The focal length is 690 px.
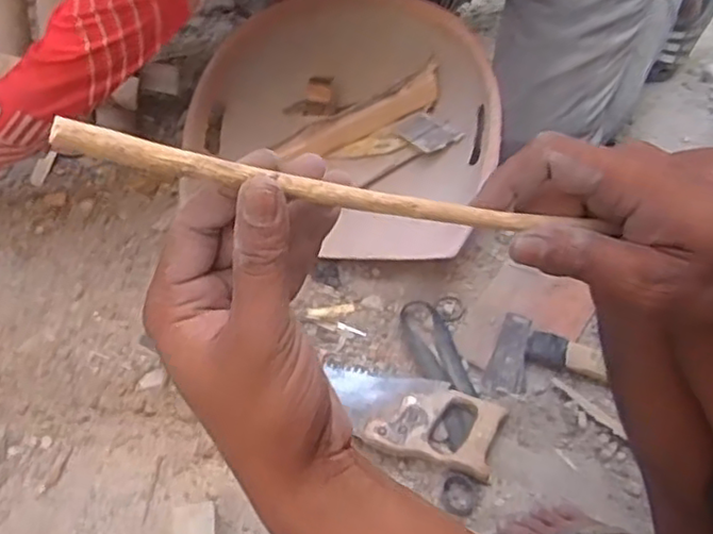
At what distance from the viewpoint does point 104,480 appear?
0.800 m

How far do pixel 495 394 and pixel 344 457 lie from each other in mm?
536

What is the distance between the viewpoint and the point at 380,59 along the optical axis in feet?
3.394

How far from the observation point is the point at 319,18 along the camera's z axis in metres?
1.006

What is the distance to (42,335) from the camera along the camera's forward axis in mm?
877

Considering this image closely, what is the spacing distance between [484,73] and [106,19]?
47.0 cm

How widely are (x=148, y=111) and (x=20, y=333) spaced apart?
1.336ft

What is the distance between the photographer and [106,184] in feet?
3.300

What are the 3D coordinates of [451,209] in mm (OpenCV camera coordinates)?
(39, -24, 287)

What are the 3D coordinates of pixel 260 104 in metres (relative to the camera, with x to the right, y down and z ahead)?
(-0.150, -0.254, 1.082)

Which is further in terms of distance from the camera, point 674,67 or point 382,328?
point 674,67

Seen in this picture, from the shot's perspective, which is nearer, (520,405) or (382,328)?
(520,405)

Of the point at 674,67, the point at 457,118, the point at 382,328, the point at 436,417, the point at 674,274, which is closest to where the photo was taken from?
the point at 674,274

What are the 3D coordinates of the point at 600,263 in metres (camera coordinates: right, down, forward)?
(0.102, -0.002, 0.289)

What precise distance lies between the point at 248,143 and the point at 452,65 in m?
0.339

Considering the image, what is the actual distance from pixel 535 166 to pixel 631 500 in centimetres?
56.1

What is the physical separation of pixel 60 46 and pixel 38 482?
1.560 ft

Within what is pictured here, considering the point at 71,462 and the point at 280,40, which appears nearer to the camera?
the point at 71,462

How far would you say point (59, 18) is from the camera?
76.2 cm

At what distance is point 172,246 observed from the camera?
274mm

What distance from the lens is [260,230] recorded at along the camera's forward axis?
25.3 cm

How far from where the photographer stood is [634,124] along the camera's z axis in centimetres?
108.7

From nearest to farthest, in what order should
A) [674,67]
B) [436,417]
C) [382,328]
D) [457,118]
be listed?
1. [436,417]
2. [382,328]
3. [457,118]
4. [674,67]
